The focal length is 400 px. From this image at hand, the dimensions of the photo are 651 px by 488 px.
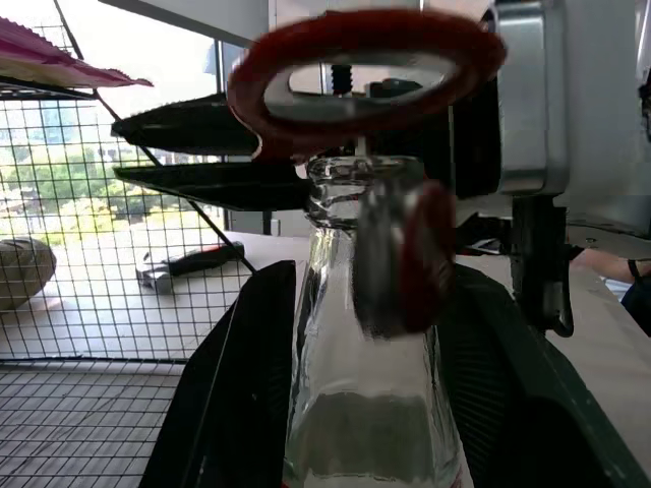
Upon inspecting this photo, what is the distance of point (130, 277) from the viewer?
0.50 metres

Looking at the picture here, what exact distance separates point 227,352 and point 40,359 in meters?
0.34

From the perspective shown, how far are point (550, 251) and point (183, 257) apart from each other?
47.9cm

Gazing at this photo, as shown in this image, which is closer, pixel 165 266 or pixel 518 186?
pixel 518 186

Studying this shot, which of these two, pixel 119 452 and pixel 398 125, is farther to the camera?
pixel 119 452

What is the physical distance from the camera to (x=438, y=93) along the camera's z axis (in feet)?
0.21

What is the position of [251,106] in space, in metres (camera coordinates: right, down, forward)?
(-0.011, -0.021, 0.060)

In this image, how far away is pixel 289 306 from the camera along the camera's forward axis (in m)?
0.09

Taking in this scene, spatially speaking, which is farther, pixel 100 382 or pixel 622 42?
pixel 100 382

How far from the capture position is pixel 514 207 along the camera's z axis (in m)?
0.12

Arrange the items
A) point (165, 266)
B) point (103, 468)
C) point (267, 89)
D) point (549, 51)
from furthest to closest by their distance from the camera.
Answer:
point (165, 266) → point (103, 468) → point (549, 51) → point (267, 89)

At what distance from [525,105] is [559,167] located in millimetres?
16

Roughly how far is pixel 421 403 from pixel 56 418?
27.0 centimetres

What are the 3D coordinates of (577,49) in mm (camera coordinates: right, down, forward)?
(50, -39, 80)

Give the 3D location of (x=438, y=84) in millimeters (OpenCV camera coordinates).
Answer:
(18, -25, 63)

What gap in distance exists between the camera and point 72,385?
292 mm

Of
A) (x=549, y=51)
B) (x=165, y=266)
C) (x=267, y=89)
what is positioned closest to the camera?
(x=267, y=89)

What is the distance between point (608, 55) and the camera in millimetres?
79

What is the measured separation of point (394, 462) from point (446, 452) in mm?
12

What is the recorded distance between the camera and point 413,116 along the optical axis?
0.224 feet

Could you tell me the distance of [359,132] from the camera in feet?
0.23

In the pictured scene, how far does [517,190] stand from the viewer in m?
0.10

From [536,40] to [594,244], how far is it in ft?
0.29
